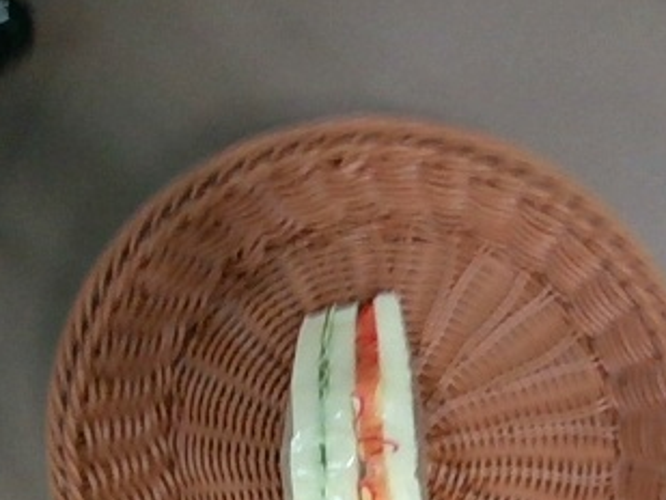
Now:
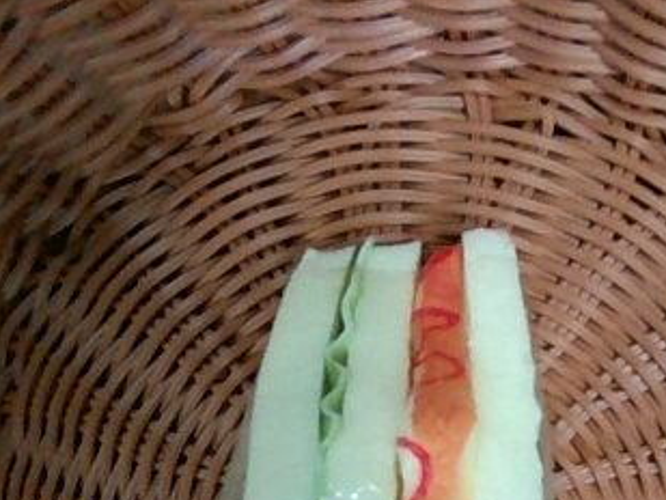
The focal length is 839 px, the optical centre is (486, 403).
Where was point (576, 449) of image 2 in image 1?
[450, 391]
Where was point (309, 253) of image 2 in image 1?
[306, 319]
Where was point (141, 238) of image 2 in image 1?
[229, 322]
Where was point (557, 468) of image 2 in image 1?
[442, 401]
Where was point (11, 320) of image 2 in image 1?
[176, 370]
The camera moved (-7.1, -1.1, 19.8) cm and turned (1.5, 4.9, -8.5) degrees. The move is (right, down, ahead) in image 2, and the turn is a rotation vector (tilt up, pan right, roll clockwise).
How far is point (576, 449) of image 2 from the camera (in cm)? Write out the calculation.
Match in image 1: (450, 391)
Lens distortion: small
Corrected for the turn = (450, 391) rotated by (-1.5, -4.9, 8.5) degrees = (379, 402)
Parallax in x = 379 - 576 = -197 px
Pixels from centre = 379 - 486 = -107 px
Depth = (focal length * move right - pixels from centre * move ahead) / parallax = (839 * (-7.1) - (-107) * 19.8) / (-197) = (-5956.9 - (-2118.6)) / (-197) = -3838.3 / (-197) = 19.5 cm
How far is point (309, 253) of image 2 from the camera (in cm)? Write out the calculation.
Match in image 1: (306, 319)
Lens distortion: small
Corrected for the turn = (306, 319) rotated by (-1.5, -4.9, 8.5) degrees = (243, 308)
Parallax in x = 243 - 309 = -66 px
Pixels from centre = 243 - 486 = -243 px
Depth = (focal length * move right - pixels from centre * move ahead) / parallax = (839 * (-7.1) - (-243) * 19.8) / (-66) = (-5956.9 - (-4811.4)) / (-66) = -1145.5 / (-66) = 17.4 cm
